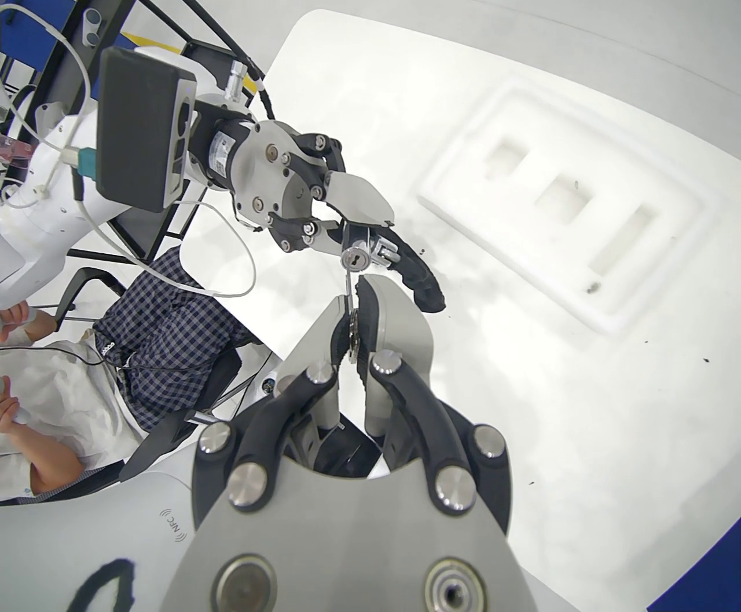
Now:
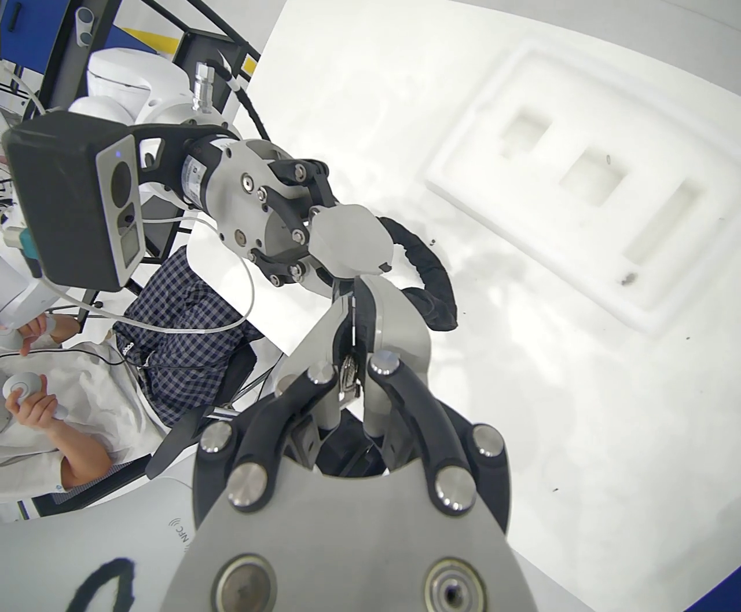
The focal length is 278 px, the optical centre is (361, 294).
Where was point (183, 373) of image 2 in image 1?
[165, 375]
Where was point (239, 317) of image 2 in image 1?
[228, 319]
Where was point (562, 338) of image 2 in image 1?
[536, 341]
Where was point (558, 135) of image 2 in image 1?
[534, 163]
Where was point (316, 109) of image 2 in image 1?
[318, 126]
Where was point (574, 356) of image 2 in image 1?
[547, 357]
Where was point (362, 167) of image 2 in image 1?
hidden
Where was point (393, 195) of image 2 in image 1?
hidden
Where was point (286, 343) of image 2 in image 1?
[278, 345]
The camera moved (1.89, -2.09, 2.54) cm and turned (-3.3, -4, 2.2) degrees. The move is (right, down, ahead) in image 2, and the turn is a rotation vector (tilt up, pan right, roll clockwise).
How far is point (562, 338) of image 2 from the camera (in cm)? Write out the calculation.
Same point in image 1: (536, 341)
Lens distortion: too large to triangulate
Depth ~ 33.0 cm
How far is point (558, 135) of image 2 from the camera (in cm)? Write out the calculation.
Same point in image 1: (534, 163)
Lens distortion: too large to triangulate
Depth ~ 30.0 cm
